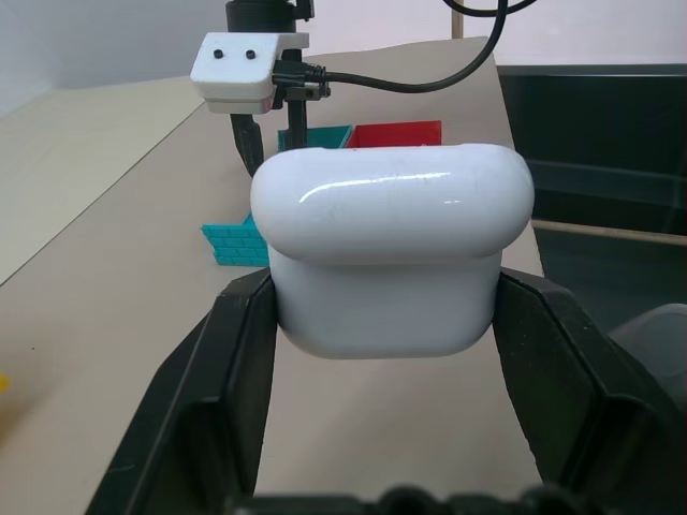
dist the white case at (391, 249) to the spot at pixel (429, 131) = 29.9 centimeters
depth excess of the spot at pixel (429, 131) over the spot at pixel (218, 235) = 7.4 centimeters
camera-to-white case at (391, 249) distance = 7.5 centimeters
camera-to-spot at pixel (116, 195) distance = 41.0 centimeters
straight-line distance the spot at pixel (512, 387) to the spot at pixel (60, 85) = 99.0 centimeters
